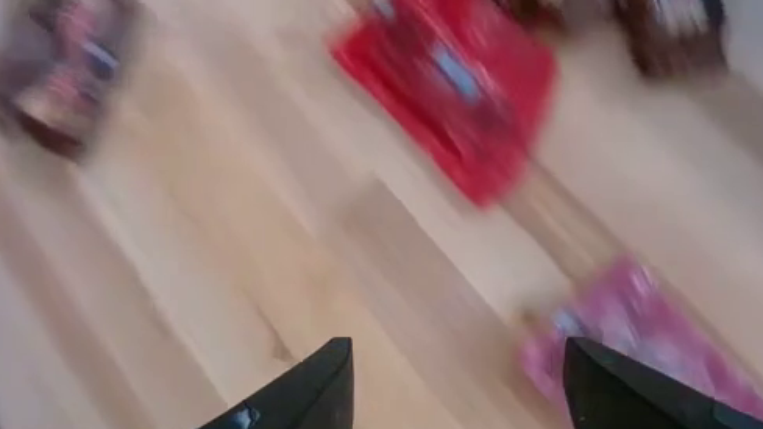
**Question:** The pink packet at (623, 314) and the dark brown candy wrapper at (61, 49), which one is more close to the robot fingers?
**Answer:** The pink packet is closer.

**Question:** Operator question: how far should I jog the arm left/right and up/down to center on the red packet at (443, 60)?
**Answer:** It needs 0.3 centimeters to the left and 6.6 centimeters up.

